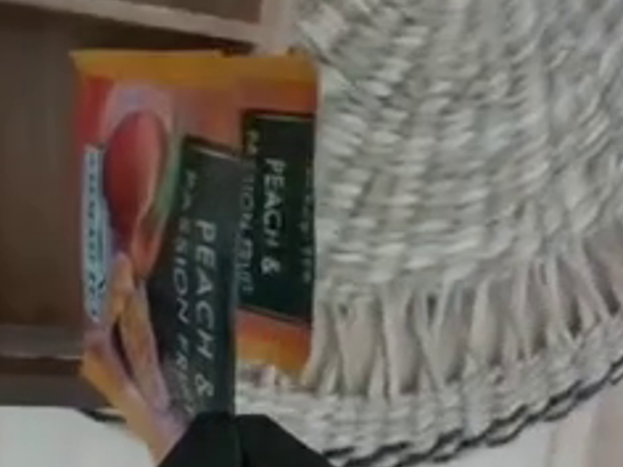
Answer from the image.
Which is at a greater distance from the camera, the orange peach sachet near [199, 236] or the spot at [431, 204]? Answer in JSON. -> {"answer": "spot at [431, 204]"}
Which is farther out, the spot at [138, 9] or the spot at [529, 352]? Answer in JSON. -> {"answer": "spot at [529, 352]"}
Compute the depth difference, the spot at [394, 91] minus the spot at [135, 251]. (in cm) Roughly is fine. Answer in JSON. -> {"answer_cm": 13}
please estimate depth for the spot at [77, 415]
(in cm) Roughly is fine. Answer in JSON. -> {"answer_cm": 25}
What's the range from the camera to the spot at [188, 270]? (in cm) Roughly is fine. Answer in JSON. -> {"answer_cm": 13}
